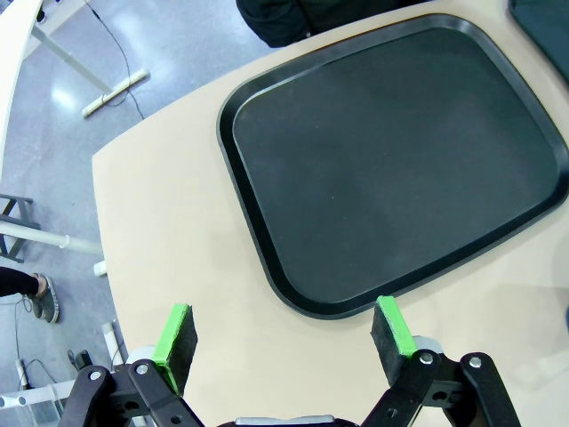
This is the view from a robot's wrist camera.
Distance of pixel (49, 24) from camera < 4000 mm? Answer in JSON. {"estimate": true}
Distance of pixel (206, 379) from camera < 220 mm? Answer in JSON. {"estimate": false}
Distance of pixel (491, 166) from the lens in millimeters? Answer in JSON. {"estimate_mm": 268}
